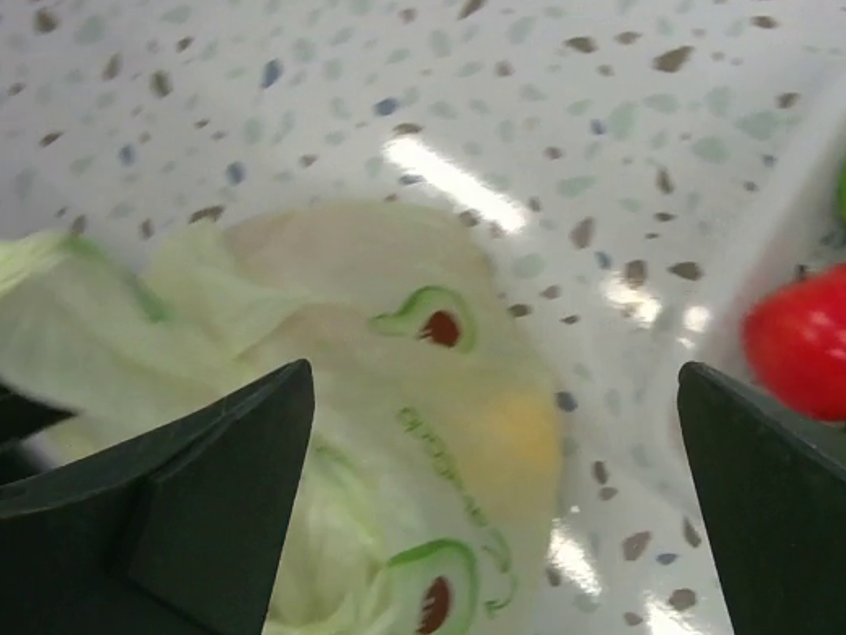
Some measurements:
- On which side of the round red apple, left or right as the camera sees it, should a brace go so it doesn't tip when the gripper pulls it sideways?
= left
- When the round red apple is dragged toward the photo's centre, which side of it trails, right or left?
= right
